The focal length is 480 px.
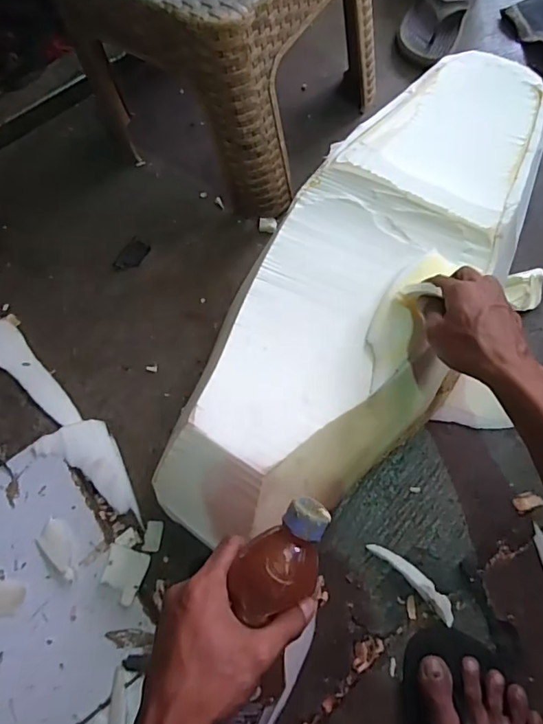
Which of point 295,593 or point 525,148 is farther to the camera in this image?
point 525,148

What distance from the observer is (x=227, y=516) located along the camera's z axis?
1.504 feet

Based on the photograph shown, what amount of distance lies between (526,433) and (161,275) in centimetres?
51.7

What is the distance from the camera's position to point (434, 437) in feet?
1.925

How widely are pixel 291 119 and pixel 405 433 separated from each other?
0.521 meters

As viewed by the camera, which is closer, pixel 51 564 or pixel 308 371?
pixel 308 371

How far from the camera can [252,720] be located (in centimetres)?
37.7

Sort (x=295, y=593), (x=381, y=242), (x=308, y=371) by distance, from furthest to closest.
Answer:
(x=381, y=242) > (x=308, y=371) > (x=295, y=593)

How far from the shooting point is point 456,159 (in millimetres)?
570

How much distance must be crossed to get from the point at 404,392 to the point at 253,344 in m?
0.167

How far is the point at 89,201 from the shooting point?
0.751m

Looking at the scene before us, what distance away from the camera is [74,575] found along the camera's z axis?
0.585 m

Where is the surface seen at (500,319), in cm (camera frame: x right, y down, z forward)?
(19.5, -3.7, 39.7)

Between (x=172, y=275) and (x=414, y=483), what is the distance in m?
0.427

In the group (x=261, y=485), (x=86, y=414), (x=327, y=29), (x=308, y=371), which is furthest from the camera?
(x=327, y=29)

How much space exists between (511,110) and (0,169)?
2.544ft

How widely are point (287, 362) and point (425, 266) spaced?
0.192 m

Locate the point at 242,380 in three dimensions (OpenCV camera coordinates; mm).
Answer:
(-27, 16, 490)

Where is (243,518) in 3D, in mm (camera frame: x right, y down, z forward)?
(-23, 139, 450)

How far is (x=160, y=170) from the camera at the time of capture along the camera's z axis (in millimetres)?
746

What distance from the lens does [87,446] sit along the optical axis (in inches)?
24.93

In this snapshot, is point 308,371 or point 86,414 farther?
point 86,414

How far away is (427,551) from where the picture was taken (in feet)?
1.810
